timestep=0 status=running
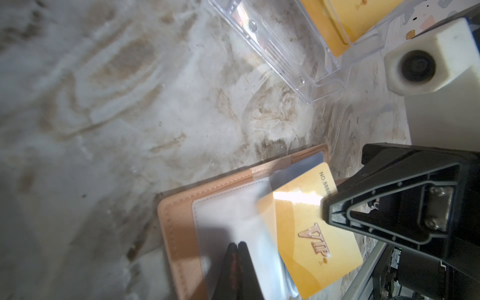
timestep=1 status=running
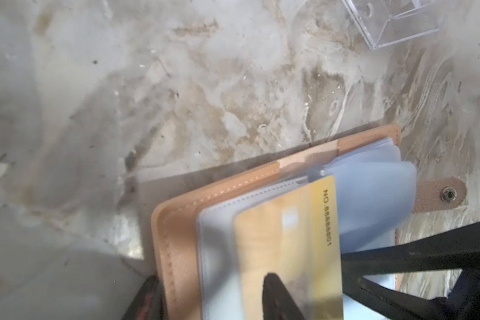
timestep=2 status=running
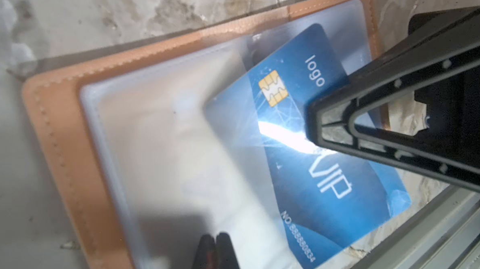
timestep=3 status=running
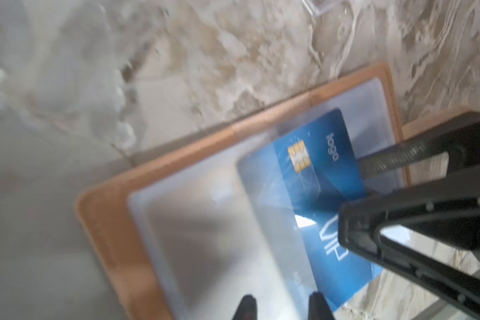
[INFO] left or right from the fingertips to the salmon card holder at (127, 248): Left
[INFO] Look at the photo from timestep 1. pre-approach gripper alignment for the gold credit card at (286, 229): Right 3.1 centimetres, up 0.4 centimetres
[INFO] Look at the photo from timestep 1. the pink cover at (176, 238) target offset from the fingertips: Left 1.1 centimetres, up 1.6 centimetres, forward 0.8 centimetres
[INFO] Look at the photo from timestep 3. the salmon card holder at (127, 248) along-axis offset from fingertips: 1.7 centimetres
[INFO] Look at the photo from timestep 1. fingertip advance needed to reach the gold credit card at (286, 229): 2.4 centimetres
